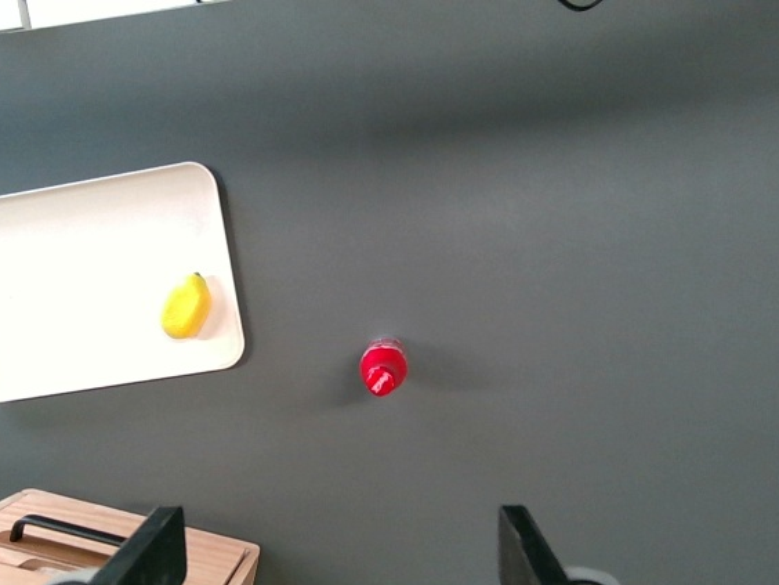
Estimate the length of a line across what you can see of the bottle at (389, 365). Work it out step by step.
Actual size ≈ 5.2 cm
Edges: (361, 372), (407, 361)
Size in the image = √((407 - 361)² + (372 - 361)²) = 47 px
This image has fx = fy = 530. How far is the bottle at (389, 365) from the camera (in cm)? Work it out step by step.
Distance = focal length · actual size / size in the image = 530 · 5.2 / 47 = 58.6 cm
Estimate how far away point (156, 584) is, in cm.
12.4
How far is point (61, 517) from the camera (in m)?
0.66
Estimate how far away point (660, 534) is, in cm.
69.8
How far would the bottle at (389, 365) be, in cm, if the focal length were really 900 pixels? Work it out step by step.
Distance = focal length · actual size / size in the image = 900 · 5.2 / 47 = 99.6 cm
